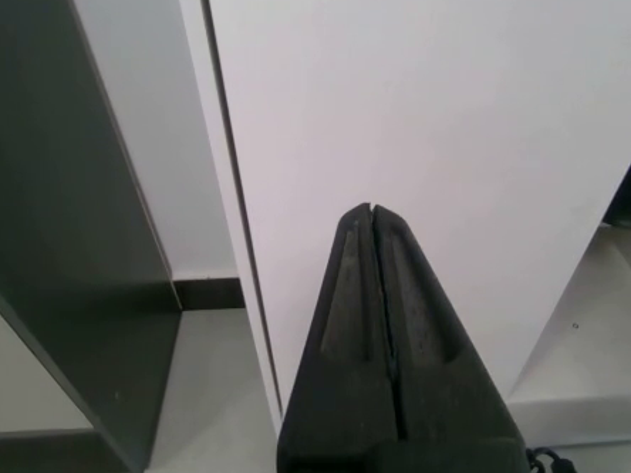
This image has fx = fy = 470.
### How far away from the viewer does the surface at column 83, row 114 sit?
approx. 45.3 centimetres

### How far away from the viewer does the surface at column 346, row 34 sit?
approx. 21.4 centimetres

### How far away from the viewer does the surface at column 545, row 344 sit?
approx. 51.5 centimetres

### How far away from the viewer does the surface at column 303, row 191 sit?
approx. 27.4 centimetres

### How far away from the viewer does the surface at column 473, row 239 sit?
approx. 30.7 centimetres

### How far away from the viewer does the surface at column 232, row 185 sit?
approx. 27.0 centimetres

